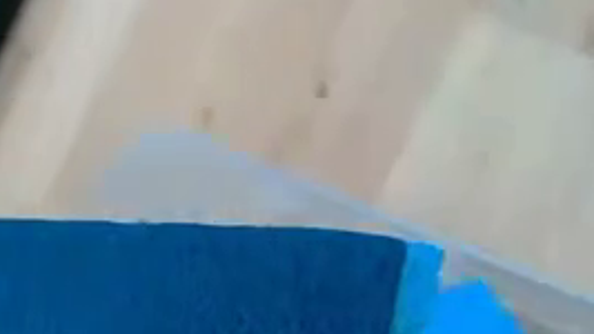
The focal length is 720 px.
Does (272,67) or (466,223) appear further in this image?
(272,67)

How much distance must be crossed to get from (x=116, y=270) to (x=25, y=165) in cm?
23.4

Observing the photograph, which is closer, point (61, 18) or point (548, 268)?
point (548, 268)

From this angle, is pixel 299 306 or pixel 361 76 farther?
pixel 361 76

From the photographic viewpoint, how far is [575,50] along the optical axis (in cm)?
25.1

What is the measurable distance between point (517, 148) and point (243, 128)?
110 millimetres

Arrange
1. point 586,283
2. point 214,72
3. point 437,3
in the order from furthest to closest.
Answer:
point 214,72 → point 437,3 → point 586,283

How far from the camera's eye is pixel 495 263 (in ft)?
0.810

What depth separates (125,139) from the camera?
0.325 meters

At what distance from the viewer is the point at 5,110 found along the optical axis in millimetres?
358

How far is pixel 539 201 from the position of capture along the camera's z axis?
0.245 metres

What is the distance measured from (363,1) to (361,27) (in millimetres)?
10

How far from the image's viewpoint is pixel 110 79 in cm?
33.5

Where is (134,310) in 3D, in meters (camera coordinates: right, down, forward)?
(-0.030, 0.026, 0.129)

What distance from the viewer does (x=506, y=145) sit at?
10.02 inches

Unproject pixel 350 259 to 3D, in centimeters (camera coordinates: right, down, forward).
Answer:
(0.8, 1.4, 10.7)

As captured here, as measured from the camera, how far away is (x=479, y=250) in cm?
25.0

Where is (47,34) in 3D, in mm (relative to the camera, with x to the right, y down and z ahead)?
(-120, -63, 356)

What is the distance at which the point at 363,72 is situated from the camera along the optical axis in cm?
28.4

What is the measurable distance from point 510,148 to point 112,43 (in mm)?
187

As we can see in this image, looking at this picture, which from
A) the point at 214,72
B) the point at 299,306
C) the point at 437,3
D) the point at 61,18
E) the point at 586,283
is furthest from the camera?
the point at 61,18

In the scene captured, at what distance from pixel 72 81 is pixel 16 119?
0.037 m

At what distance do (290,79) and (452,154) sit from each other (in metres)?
0.075
